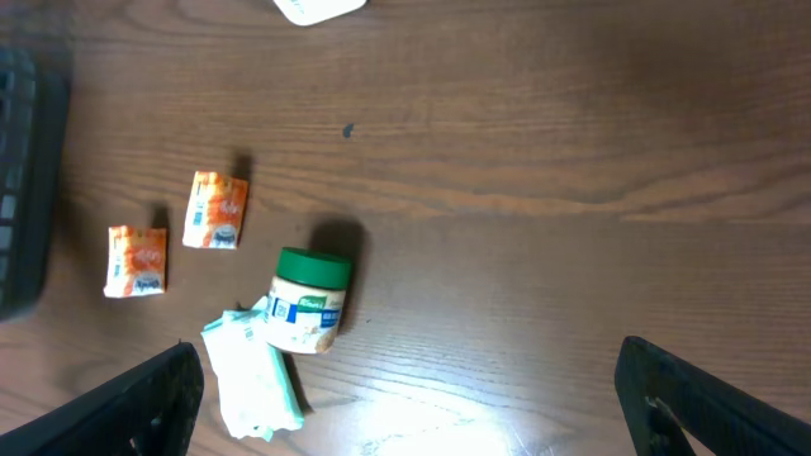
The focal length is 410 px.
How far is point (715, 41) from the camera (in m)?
0.33
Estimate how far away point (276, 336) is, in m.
0.35
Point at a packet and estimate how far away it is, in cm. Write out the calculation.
Pixel: (216, 210)
Edge pixels: (208, 247), (222, 175)
Size in the image = sqrt((222 - 208)^2 + (247 - 175)^2) = 73 px
True size ≈ 7.3 cm
Depth = focal length * true size / size in the image = 410 * 7.3 / 73 = 41.0 cm
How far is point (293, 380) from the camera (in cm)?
41.6
